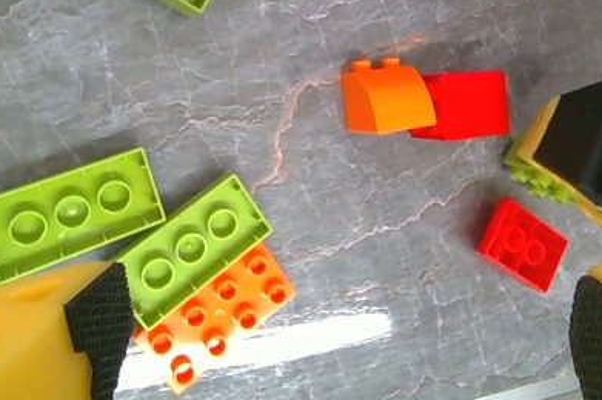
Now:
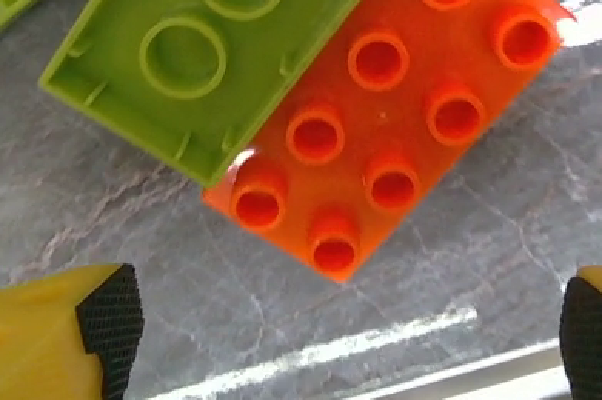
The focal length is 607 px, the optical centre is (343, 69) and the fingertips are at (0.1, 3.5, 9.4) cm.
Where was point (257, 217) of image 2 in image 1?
[161, 348]
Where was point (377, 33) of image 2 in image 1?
[230, 280]
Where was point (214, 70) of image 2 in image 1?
[168, 281]
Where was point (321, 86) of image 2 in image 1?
[203, 296]
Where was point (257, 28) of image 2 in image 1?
[190, 269]
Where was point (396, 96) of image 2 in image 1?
[229, 305]
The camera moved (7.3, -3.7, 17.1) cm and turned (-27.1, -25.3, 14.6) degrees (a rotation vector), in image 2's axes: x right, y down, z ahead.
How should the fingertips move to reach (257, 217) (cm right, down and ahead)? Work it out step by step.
In image 1: (161, 348)
Lens distortion: small
With the camera's turn undone = (161, 348) rotated by (27.1, 25.3, -14.6) degrees = (474, 40)
Shift in x = 474 - 257 = 217 px
Pixels from centre = 474 - 343 = 131 px
Depth = (focal length * move right - pixels from centre * move ahead) / shift = (607 * 7.3 - 131 * 17.1) / 217 = (4431.1 - 2240.1) / 217 = 2191 / 217 = 10.1 cm
Right of the camera = (x - centre x) * depth / focal length = (257 - 343) * 10.1 / 607 = -1.4 cm
Down from the camera = (y - centre y) * depth / focal length = (217 - 69) * 10.1 / 607 = 2.5 cm
Offset = (right, down, depth) - fingertips = (-1.4, 2.5, 10.1) - (0.1, 3.5, 9.4) = (-1.5, -1.0, 0.7) cm
If I closed now, would that point be between the fingertips? maybe
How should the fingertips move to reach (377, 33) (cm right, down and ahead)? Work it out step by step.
In image 1: (230, 280)
Lens distortion: small
With the camera's turn undone = (230, 280) rotated by (27.1, 25.3, -14.6) degrees = (523, -30)
Shift in x = 523 - 377 = 146 px
Pixels from centre = 523 - 343 = 180 px
Depth = (focal length * move right - pixels from centre * move ahead) / shift = (607 * 7.3 - 180 * 17.1) / 146 = (4431.1 - 3078) / 146 = 1353.1 / 146 = 9.3 cm
Right of the camera = (x - centre x) * depth / focal length = (377 - 343) * 9.3 / 607 = 0.5 cm
Down from the camera = (y - centre y) * depth / focal length = (33 - 69) * 9.3 / 607 = -0.6 cm
Offset = (right, down, depth) - fingertips = (0.5, -0.6, 9.3) - (0.1, 3.5, 9.4) = (0.4, -4.1, -0.1) cm
If I closed now, would that point be between the fingertips? no
